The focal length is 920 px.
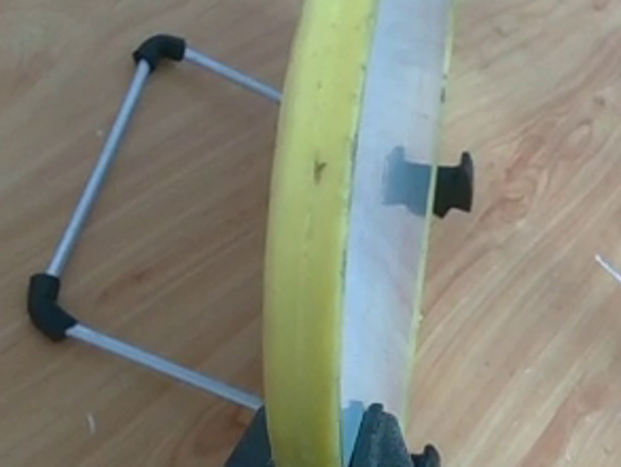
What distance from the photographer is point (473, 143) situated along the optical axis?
0.503 m

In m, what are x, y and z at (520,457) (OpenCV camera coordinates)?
(0.095, 0.102, 0.407)

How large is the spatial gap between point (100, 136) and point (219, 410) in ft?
0.397

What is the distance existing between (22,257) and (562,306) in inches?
10.96

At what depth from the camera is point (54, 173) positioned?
13.94 inches

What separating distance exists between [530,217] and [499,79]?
0.311 feet

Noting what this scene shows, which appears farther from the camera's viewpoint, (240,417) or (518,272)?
(518,272)

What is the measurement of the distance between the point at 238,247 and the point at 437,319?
0.104m

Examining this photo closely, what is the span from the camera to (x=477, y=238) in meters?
0.467

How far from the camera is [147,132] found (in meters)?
0.387

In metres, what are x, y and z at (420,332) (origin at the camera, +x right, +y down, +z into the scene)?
(0.050, 0.045, 0.414)

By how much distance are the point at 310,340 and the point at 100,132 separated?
0.306m

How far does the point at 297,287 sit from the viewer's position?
83mm

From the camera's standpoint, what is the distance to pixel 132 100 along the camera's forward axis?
1.276 feet

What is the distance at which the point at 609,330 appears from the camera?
1.596ft

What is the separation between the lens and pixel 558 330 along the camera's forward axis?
0.464 meters

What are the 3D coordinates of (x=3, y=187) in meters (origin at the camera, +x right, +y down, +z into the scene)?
(-0.113, -0.016, 0.340)

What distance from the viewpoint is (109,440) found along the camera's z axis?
312mm

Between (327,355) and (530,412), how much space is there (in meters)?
0.363
